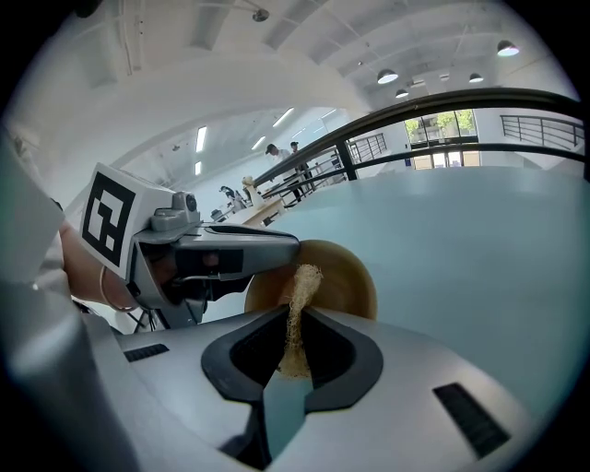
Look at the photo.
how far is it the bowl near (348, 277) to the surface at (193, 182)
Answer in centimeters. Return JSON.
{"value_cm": 555.8}
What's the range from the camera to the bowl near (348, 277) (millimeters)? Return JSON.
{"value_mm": 113}
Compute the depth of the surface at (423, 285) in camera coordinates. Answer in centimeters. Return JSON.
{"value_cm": 11.5}
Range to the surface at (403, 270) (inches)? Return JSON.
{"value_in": 5.7}
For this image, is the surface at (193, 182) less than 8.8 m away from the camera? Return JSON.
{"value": true}
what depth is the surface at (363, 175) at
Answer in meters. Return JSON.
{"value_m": 3.754}
